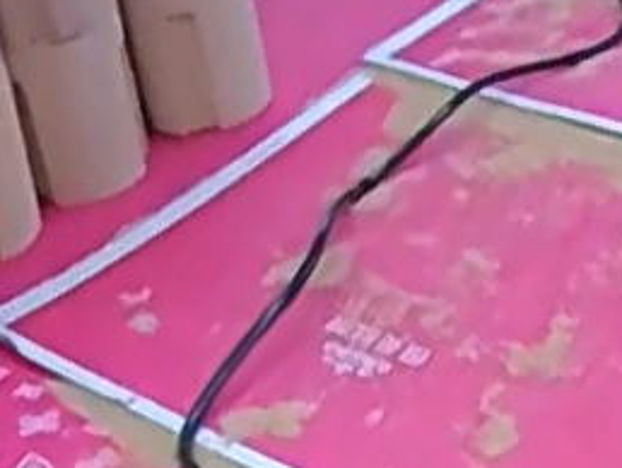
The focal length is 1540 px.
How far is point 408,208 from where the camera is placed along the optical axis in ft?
2.754

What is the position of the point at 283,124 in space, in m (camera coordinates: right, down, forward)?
(-0.017, -0.067, 0.946)

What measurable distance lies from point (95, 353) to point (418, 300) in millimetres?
160

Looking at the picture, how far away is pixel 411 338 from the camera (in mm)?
738

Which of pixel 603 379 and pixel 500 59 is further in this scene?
pixel 500 59

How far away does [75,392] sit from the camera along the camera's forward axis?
74.1cm

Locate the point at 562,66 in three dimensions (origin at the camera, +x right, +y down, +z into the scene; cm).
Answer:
(15.5, -10.3, 94.1)

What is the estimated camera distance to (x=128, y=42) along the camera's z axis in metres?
0.902

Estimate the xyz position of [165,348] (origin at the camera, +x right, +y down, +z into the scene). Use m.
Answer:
(-0.070, 0.055, 0.760)

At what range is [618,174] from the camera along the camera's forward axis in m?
0.841

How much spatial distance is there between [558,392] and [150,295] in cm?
22.8

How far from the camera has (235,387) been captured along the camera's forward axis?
71.0 centimetres

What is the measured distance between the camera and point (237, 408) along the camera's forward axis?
0.702 m

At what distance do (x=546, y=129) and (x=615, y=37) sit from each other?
0.127 metres

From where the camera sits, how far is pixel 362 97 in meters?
0.961

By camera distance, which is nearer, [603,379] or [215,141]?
[603,379]

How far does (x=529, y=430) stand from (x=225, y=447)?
0.435 feet

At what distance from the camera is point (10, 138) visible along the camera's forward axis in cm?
85.5

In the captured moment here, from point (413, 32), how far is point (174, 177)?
0.643 feet

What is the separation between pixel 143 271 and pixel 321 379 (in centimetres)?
15.5
